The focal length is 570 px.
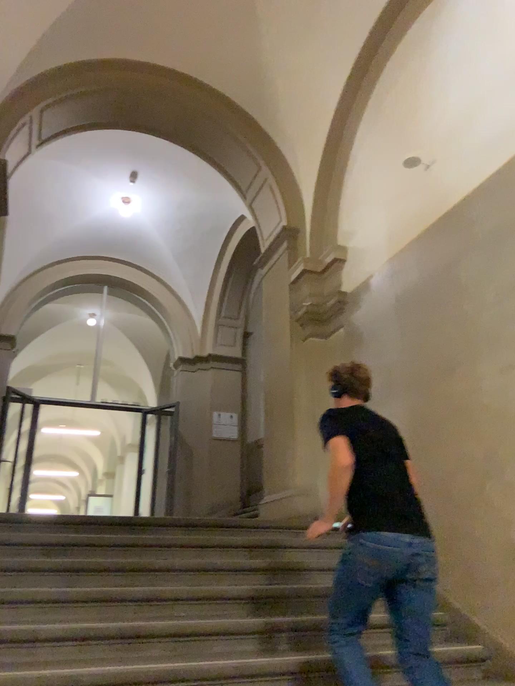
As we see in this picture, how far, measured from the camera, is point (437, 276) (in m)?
4.10

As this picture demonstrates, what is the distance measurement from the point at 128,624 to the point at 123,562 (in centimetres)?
70

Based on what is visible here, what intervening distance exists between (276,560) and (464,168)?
9.90 feet

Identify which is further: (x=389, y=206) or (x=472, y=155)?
(x=389, y=206)

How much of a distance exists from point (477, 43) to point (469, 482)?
303 centimetres

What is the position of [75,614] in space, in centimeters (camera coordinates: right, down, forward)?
(-96, 142, 298)

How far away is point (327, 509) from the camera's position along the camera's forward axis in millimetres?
2287

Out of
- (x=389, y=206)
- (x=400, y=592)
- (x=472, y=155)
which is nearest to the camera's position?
(x=400, y=592)

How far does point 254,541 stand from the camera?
13.8 feet

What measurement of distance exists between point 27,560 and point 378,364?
2.93 metres

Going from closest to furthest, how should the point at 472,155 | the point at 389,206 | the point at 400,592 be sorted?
1. the point at 400,592
2. the point at 472,155
3. the point at 389,206

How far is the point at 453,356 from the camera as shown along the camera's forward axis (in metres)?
3.79

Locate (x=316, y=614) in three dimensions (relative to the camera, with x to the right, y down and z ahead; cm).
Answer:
(34, 158, 332)

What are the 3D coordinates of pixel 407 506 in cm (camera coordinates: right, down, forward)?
(62, 69, 237)

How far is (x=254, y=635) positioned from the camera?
10.1 feet

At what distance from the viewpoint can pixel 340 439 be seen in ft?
7.81

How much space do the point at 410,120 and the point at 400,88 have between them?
424mm

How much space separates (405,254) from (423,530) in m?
2.72

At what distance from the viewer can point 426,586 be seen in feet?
7.40

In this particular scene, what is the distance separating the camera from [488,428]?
11.0 feet

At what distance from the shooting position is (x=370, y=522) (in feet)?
7.60
